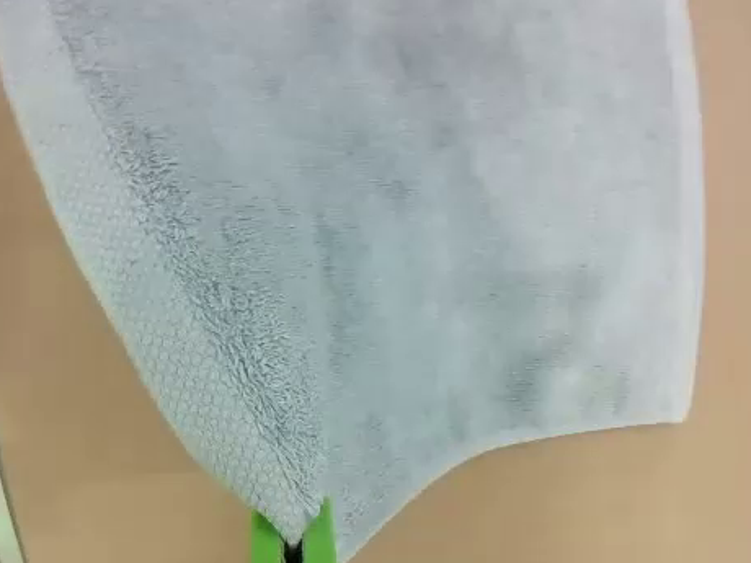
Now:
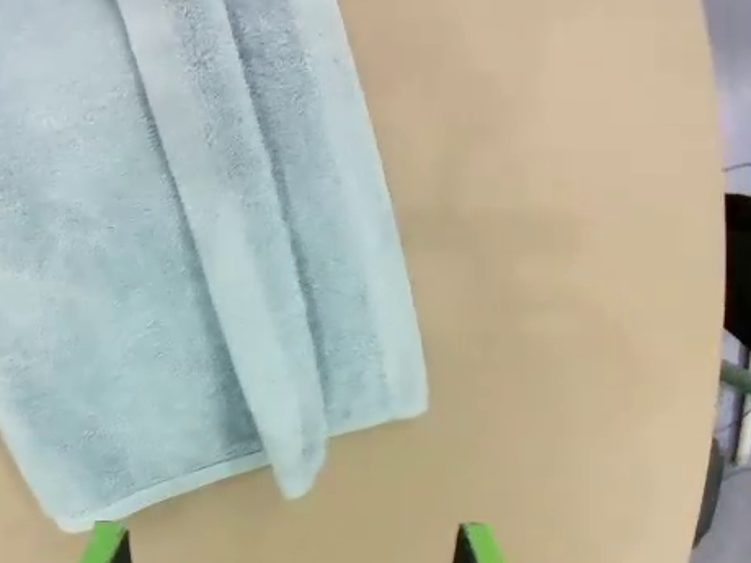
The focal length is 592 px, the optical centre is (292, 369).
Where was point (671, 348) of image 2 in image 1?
out of view
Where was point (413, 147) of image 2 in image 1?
[728, 236]
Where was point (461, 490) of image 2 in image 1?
[699, 488]
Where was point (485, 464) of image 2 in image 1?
[716, 470]
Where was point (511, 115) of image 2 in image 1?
out of view
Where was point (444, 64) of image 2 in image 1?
[750, 183]
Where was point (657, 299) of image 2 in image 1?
out of view
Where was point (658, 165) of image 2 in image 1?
out of view
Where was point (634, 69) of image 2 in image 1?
out of view
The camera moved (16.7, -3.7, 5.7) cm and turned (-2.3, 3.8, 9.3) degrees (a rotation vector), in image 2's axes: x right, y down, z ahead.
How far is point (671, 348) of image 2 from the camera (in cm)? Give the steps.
Same point in image 1: out of view, so can't triangulate
Depth by eye ≈ 27.6 cm
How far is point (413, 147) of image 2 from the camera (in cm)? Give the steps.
Same point in image 1: (728, 236)
Lens distortion: too large to triangulate
Depth by eye ≈ 22.2 cm
